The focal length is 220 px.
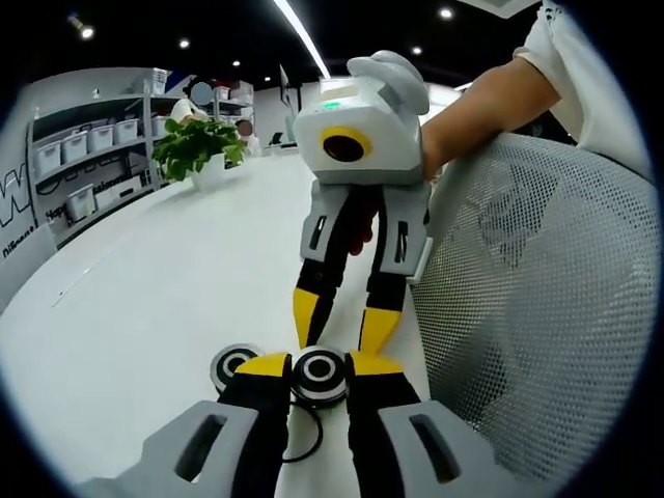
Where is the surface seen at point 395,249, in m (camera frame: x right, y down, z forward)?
(0.042, -0.002, 0.133)

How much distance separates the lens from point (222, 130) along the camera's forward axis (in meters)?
0.631

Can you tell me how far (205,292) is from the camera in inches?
8.47

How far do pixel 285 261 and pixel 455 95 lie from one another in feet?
22.448

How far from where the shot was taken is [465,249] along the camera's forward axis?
0.180 metres

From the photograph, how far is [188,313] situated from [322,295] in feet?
0.478

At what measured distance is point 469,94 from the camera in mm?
167

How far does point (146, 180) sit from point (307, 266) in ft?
9.500

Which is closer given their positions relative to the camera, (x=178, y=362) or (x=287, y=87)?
(x=178, y=362)

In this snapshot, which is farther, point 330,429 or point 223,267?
point 223,267

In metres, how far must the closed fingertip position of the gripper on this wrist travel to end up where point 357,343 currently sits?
0.051

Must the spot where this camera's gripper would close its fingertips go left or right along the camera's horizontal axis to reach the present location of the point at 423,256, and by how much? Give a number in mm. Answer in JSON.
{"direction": "right", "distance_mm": 56}

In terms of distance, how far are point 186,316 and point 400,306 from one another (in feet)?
0.647

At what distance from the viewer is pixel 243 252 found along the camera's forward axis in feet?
0.949

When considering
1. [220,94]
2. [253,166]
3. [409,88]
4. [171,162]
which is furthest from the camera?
[220,94]

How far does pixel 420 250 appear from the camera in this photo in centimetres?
12.7

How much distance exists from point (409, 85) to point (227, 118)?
4061 millimetres

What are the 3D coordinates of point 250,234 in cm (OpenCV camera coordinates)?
(-12.5, -2.8, 33.9)

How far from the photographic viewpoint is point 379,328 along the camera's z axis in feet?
0.412

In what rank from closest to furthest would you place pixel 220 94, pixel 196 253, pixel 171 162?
pixel 196 253
pixel 171 162
pixel 220 94

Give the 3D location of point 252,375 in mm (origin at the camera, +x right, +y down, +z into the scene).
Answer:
(-31, 51, 77)

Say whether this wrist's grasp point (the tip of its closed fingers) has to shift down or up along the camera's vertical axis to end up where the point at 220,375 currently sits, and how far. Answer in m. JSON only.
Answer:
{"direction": "down", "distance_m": 0.021}

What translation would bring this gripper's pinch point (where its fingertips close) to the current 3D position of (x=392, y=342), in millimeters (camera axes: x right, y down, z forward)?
(48, 13, 43)

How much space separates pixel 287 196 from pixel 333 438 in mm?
504

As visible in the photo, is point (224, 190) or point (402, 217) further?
point (224, 190)

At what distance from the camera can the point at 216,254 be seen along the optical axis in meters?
0.287

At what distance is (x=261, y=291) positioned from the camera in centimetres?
21.8
